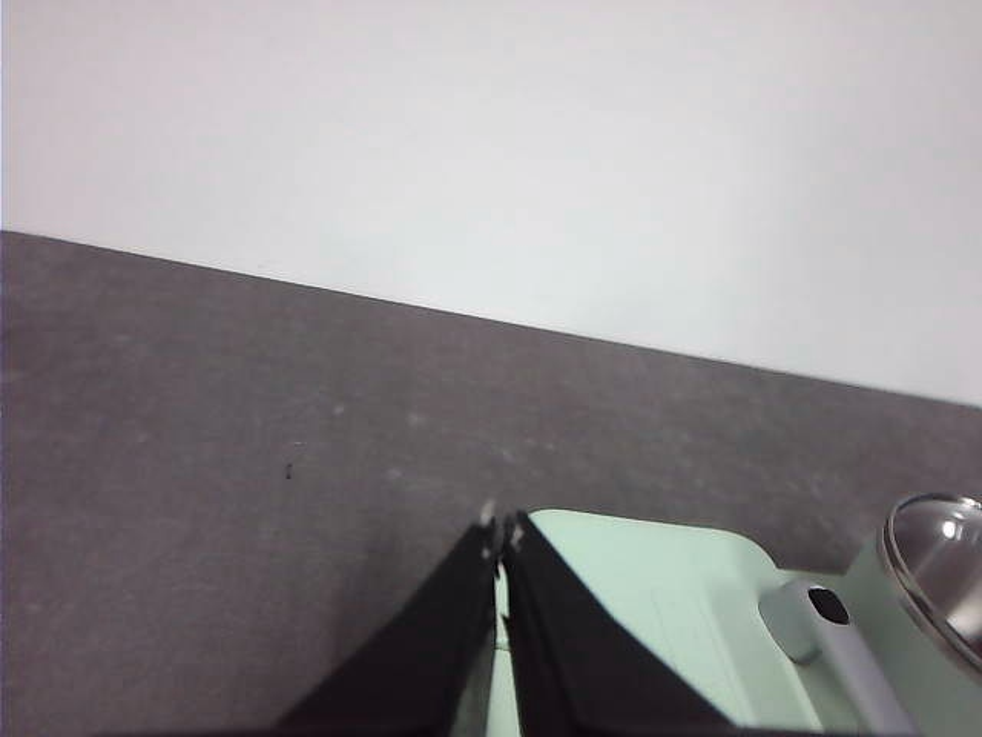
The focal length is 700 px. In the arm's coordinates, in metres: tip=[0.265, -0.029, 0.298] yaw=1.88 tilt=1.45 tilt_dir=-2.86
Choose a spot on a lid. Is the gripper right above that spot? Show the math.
Lid: pixel (932, 533)
Going straight down, the gripper lands: below the picture
Gap right in the picture ≈ 0.298 m
Gap up in the picture ≈ 0.231 m
Picture right, in the arm's axes = (cos(yaw), sin(yaw)) = (cos(1.88), sin(1.88)) = (-0.304, 0.953)
Picture up, in the arm's axes = (-sin(yaw), cos(yaw)) = (-0.953, -0.304)
Move = gap right × picture right + gap up × picture up = 0.298 × (-0.304, 0.953) + 0.231 × (-0.953, -0.304) = (-0.311, 0.214) m
Target = tip + move = (0.265, -0.029) + (-0.311, 0.214) = (-0.046, 0.185) m
Distance to move = √((-0.311)² + 0.214²) = 0.378 m
Lined up (within 0.02 m)? 0.378 ≥ 0.02, so no
